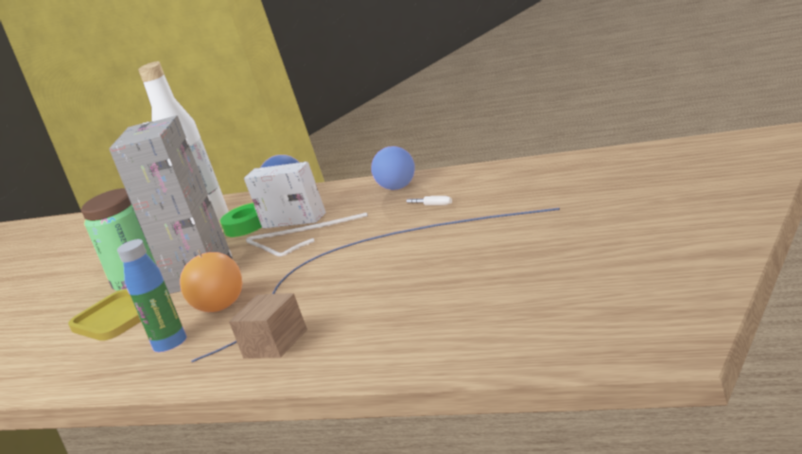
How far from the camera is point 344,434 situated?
3.19m

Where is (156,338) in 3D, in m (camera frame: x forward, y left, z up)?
(1.704, 0.280, -0.127)

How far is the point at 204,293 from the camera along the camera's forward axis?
1732mm

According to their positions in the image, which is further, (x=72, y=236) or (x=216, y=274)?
(x=72, y=236)

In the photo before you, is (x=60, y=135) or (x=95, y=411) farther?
(x=60, y=135)

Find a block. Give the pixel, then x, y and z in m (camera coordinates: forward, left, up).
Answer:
(268, 325), at (1.585, 0.142, -0.105)

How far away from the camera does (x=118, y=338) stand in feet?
5.87

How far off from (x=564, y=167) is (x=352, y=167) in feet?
9.62

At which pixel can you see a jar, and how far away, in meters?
(113, 231), 1.878 meters

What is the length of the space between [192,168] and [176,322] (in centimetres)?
22.8

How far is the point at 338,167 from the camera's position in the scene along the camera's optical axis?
15.745ft

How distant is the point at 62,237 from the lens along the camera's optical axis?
7.228 feet

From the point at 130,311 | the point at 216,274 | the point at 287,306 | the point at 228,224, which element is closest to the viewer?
the point at 287,306

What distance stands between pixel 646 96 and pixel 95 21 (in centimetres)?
165.9

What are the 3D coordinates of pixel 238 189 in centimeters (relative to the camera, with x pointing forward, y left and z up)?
(435.9, 47.6, 11.0)

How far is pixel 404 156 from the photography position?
1.93m

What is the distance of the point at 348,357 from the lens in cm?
155.1

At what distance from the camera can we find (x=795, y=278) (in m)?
3.21

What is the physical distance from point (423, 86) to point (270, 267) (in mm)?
3530
